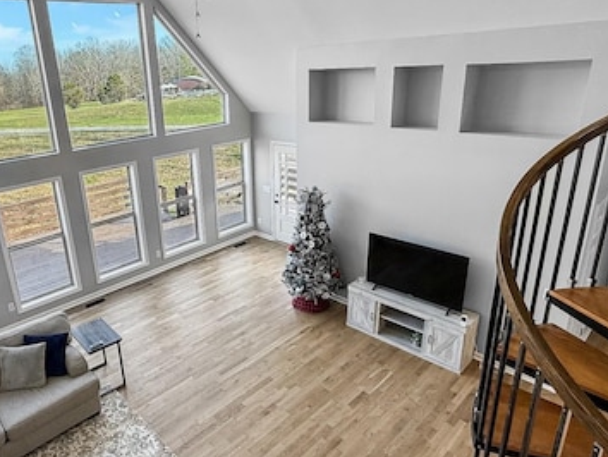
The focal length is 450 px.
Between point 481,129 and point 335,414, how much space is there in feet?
10.8

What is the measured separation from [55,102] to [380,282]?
466 cm

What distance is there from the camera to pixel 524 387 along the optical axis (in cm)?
444

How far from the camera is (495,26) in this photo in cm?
435

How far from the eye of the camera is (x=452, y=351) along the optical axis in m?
5.18

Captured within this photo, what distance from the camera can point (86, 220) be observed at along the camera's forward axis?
5.87 m

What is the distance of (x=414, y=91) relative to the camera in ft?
17.8

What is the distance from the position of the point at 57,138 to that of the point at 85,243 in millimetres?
1494

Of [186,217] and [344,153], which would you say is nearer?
[344,153]

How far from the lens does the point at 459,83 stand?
4727 mm

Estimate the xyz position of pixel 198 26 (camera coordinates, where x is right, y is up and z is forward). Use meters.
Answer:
(-1.56, 2.92, 6.21)

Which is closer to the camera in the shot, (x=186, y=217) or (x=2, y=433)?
(x=2, y=433)

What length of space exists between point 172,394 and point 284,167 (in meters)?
4.52

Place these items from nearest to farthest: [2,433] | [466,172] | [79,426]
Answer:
1. [2,433]
2. [79,426]
3. [466,172]

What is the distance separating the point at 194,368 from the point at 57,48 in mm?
4283

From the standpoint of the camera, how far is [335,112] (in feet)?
20.5

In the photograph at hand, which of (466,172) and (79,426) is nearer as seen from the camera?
(79,426)

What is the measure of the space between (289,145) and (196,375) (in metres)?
4.27

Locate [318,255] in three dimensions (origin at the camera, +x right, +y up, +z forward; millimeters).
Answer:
(129, -329, 5935)

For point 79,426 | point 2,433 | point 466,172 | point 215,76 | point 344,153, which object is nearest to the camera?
point 2,433

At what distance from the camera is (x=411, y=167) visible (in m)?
5.34

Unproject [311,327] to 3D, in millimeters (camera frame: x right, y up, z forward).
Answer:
(38, -1243, 5865)

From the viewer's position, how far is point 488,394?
90.0 inches
